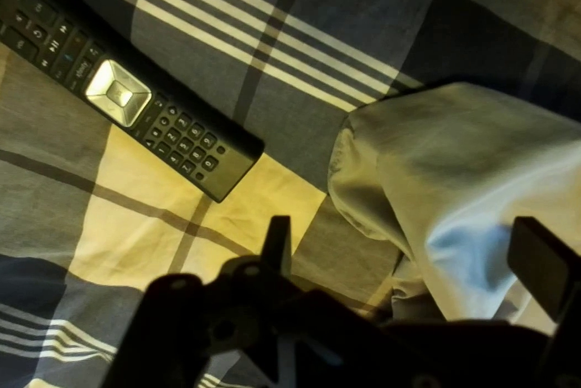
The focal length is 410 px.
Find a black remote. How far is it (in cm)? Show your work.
Pixel: (41, 21)
Endpoints: (94, 107), (137, 49)
Size in pixels = √((137 - 94)² + (107 - 49)²) = 72 px
Physical size ≈ 4.8 cm
Distance = focal length × physical size / size in pixels = 410 × 4.8 / 72 = 27.3 cm
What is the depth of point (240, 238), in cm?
31.7
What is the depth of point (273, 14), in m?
0.245
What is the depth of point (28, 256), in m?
0.326
